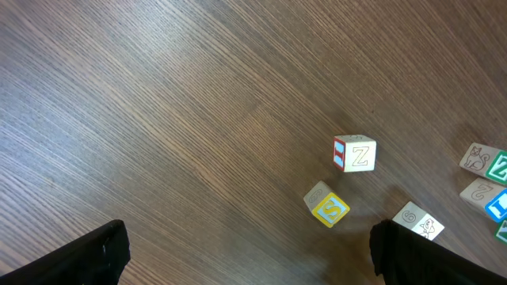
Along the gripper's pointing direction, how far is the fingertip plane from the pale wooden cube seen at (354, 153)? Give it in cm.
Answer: About 14 centimeters.
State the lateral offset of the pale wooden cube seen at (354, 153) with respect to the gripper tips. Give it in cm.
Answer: Roughly 9 centimeters right.
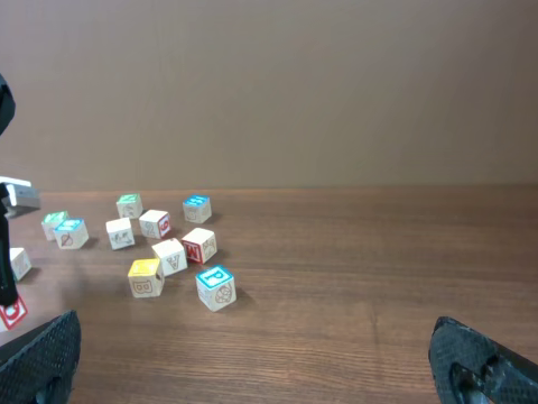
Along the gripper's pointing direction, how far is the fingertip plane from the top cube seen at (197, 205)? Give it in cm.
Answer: About 41 centimeters.
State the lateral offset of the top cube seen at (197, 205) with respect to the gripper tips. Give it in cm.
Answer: Roughly 9 centimeters left.
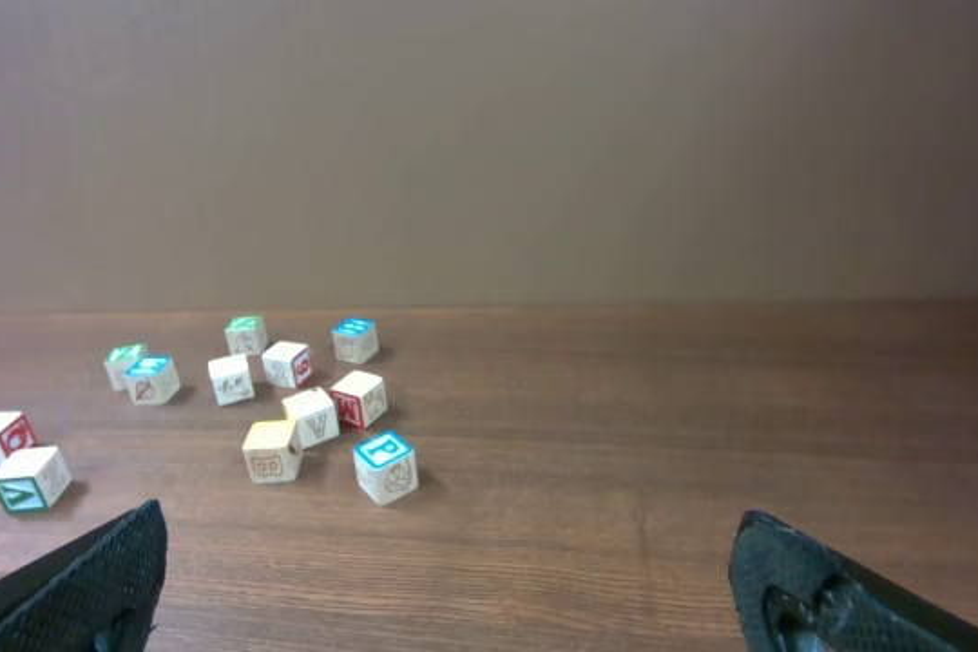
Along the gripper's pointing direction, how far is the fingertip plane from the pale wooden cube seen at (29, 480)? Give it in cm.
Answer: About 23 centimeters.
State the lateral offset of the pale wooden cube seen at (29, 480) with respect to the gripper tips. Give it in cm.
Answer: Roughly 27 centimeters left.
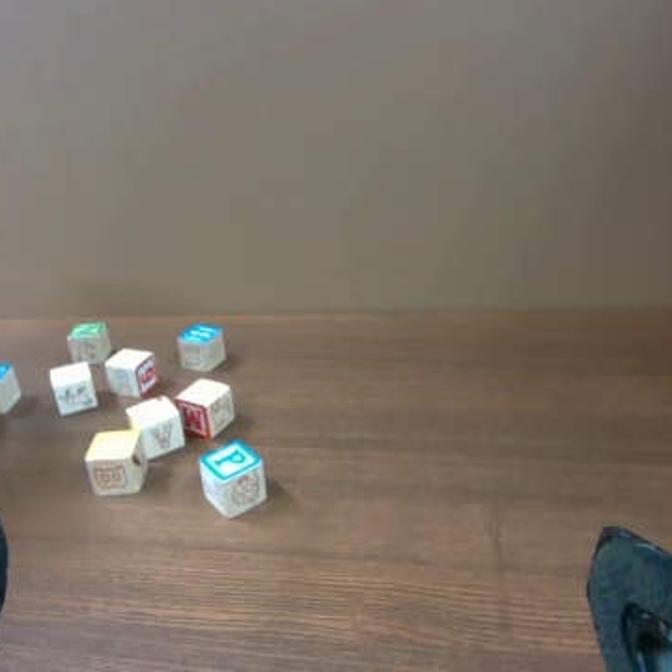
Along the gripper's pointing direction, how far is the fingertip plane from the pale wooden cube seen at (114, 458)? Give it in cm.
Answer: About 25 centimeters.
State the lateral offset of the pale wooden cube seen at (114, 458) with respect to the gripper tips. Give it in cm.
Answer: Roughly 12 centimeters left.
